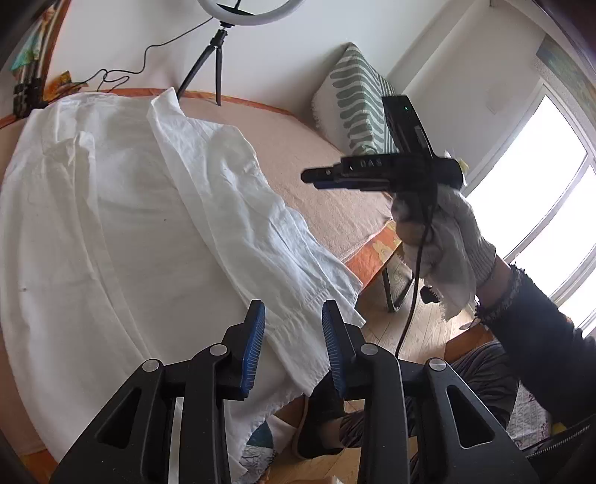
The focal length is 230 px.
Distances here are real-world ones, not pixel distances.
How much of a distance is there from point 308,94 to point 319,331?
0.922 meters

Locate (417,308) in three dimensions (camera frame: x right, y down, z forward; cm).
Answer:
(64.6, 32.0, 105.0)

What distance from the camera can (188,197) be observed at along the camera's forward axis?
0.221 m

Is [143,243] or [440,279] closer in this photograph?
[143,243]

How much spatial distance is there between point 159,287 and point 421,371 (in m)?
0.170

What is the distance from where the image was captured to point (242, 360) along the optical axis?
67 millimetres

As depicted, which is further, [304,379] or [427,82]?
[427,82]

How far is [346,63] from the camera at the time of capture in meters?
0.667

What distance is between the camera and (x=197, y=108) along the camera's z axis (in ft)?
1.347

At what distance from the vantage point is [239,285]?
0.609 ft

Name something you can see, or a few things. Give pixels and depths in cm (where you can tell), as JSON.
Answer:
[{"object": "striped cushion", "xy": [358, 104], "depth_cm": 72.5}, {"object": "black cable", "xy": [414, 295]}, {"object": "garment", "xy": [112, 223], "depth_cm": 15.4}]

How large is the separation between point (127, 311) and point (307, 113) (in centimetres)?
96.6

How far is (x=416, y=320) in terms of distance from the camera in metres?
0.980

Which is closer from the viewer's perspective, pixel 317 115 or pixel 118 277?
pixel 118 277

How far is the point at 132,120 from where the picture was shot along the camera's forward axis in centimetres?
25.1

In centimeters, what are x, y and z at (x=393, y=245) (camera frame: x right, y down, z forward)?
(19.8, -0.4, 42.8)

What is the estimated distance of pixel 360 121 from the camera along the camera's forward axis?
2.439ft

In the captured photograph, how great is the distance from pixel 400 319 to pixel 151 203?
3.341ft
